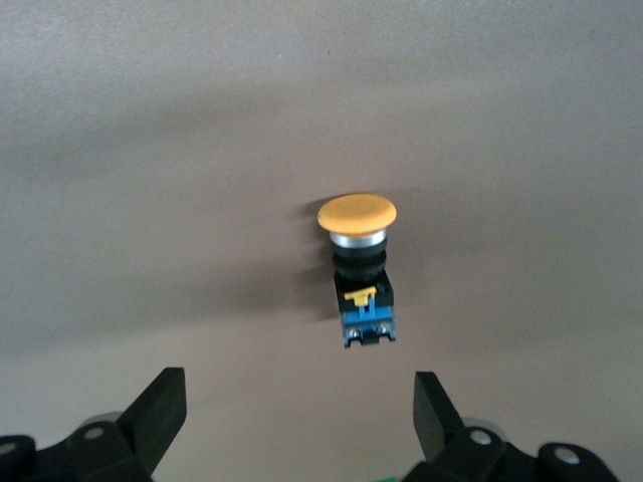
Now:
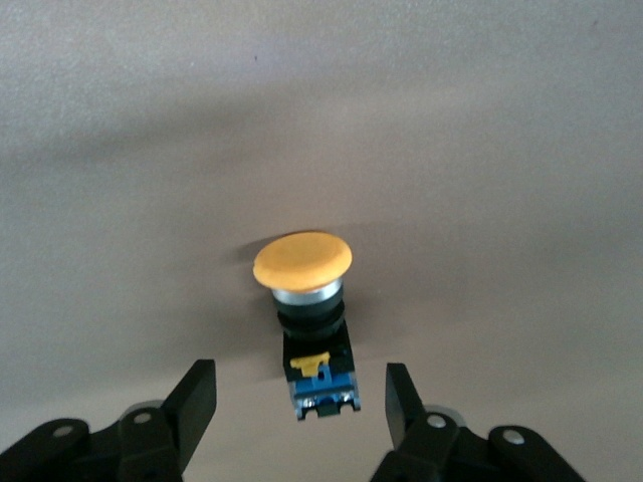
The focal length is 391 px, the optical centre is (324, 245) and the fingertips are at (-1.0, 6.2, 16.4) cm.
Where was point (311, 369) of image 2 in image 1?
[361, 299]
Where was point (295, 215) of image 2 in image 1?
[349, 179]
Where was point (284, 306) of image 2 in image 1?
[341, 249]
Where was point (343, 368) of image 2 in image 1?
[385, 301]
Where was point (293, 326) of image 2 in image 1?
[347, 266]
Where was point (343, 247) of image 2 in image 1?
[389, 204]
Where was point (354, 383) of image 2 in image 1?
[392, 316]
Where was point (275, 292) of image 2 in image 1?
[334, 238]
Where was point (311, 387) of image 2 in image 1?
[358, 318]
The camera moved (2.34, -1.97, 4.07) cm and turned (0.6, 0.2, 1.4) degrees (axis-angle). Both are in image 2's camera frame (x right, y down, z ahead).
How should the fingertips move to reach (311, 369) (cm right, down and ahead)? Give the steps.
Same point in image 1: (361, 299)
Lens distortion: small
Without the rotation = (361, 299) rotated by (-0.6, -0.2, -1.4) degrees = (361, 302)
Parallax in y = 302 - 369 = -67 px
Pixels from centre = 302 - 245 = 57 px
Depth = (focal length * move down - pixels from centre * move ahead) / parallax = (391 * (-1.97) - 57 * 4.07) / (-67) = (-770.27 - 231.99) / (-67) = -1002.26 / (-67) = 15.0 cm
Right of the camera = (x - centre x) * depth / focal length = (311 - 324) * 15.0 / 391 = -0.5 cm
Down from the camera = (y - centre y) * depth / focal length = (369 - 245) * 15.0 / 391 = 4.8 cm
Offset = (right, down, depth) - fingertips = (-0.5, 4.8, 15.0) - (-1.0, 6.2, 16.4) = (0.5, -1.4, -1.4) cm
Is that point where the fingertips would close? maybe
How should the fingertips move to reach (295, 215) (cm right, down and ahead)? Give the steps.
Same point in image 1: (349, 179)
Lens distortion: small
Without the rotation = (349, 179) rotated by (-0.6, -0.2, -1.4) degrees = (346, 183)
Parallax in x = 346 - 295 = 51 px
Pixels from centre = 346 - 324 = 22 px
Depth = (focal length * move right - pixels from centre * move ahead) / parallax = (391 * 2.34 - 22 * 4.07) / 51 = (914.94 - 89.54) / 51 = 825.4 / 51 = 16.2 cm
Right of the camera = (x - centre x) * depth / focal length = (295 - 324) * 16.2 / 391 = -1.2 cm
Down from the camera = (y - centre y) * depth / focal length = (215 - 245) * 16.2 / 391 = -1.2 cm
Offset = (right, down, depth) - fingertips = (-1.2, -1.2, 16.2) - (-1.0, 6.2, 16.4) = (-0.2, -7.4, -0.2) cm
Is that point where the fingertips would close? no
